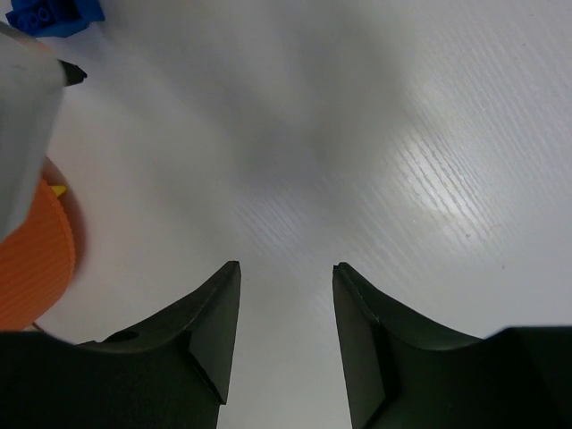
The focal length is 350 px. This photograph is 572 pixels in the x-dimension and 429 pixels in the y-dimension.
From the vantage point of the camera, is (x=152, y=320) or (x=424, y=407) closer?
(x=424, y=407)

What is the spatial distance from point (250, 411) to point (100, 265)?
0.174 m

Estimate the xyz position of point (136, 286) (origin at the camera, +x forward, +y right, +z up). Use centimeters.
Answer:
(27.5, -12.3, -5.3)

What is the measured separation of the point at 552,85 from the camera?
0.587 feet

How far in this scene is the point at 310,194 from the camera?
0.223 metres

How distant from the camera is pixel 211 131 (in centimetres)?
22.1

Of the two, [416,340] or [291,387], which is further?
[291,387]

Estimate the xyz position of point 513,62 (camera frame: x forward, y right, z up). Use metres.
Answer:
(0.179, 0.114, 0.081)

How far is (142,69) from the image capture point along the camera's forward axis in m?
0.215

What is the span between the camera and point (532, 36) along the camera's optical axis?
0.569 feet

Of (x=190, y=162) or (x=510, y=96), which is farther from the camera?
(x=190, y=162)

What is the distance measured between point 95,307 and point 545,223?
0.332m

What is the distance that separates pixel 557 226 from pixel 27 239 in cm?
31.5

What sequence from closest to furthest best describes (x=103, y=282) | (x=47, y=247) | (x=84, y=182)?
(x=47, y=247), (x=84, y=182), (x=103, y=282)

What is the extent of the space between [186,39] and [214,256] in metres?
0.141

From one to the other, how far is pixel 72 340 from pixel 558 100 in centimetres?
39.5

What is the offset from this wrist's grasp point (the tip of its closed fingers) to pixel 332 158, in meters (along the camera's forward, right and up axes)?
(0.064, 0.027, 0.058)

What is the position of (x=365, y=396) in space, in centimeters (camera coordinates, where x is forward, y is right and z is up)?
(9.0, 1.9, -4.6)

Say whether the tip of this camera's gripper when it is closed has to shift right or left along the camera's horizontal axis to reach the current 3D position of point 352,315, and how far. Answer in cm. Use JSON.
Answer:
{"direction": "right", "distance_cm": 2.1}

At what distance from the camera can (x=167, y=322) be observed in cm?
8.4

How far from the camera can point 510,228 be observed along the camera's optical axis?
8.16 inches

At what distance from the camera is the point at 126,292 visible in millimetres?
279

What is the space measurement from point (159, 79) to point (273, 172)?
0.090 m

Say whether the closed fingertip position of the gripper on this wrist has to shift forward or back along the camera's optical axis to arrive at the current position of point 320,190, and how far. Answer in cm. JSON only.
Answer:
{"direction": "forward", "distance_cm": 7.2}

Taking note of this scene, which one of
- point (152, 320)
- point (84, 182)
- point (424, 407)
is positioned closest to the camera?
point (424, 407)

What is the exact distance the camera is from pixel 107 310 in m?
0.289

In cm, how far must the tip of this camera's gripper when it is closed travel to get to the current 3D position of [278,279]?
10.3
